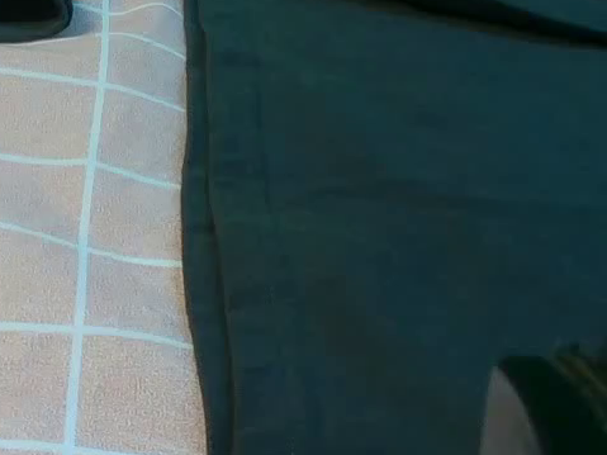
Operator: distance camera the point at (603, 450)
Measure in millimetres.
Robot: 103 millimetres.
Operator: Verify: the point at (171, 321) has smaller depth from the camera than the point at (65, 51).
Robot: Yep.
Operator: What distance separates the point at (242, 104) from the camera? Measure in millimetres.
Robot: 429 millimetres.
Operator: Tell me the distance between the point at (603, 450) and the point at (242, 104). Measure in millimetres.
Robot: 336 millimetres.
